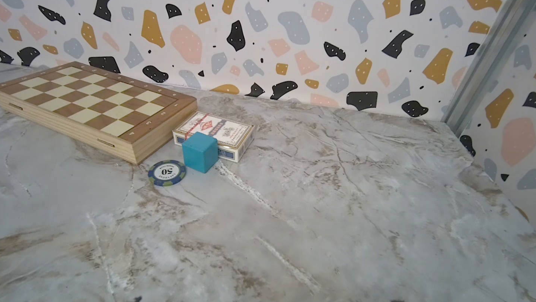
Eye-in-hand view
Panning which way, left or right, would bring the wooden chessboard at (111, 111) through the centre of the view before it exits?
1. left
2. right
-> 1
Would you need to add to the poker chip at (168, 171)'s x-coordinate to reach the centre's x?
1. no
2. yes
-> 2
